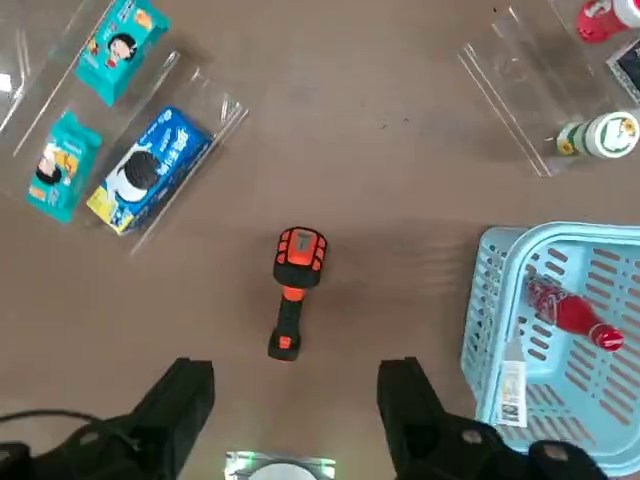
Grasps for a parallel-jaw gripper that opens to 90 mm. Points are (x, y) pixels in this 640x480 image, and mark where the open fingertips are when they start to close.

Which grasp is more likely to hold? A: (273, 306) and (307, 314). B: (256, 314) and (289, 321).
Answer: A

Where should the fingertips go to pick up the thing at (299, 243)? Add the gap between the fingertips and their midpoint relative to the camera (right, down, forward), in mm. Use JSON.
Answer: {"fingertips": [[276, 292], [310, 299]], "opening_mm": 52, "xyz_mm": [-45, 78, 579]}

